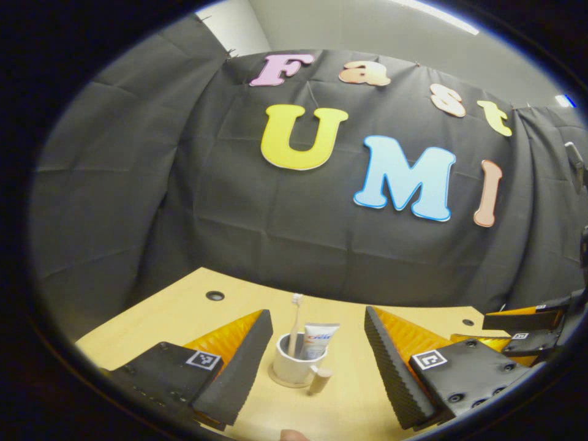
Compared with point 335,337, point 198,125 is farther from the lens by 48 cm.
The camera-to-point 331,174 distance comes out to 76 cm.
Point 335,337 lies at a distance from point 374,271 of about 39 cm.
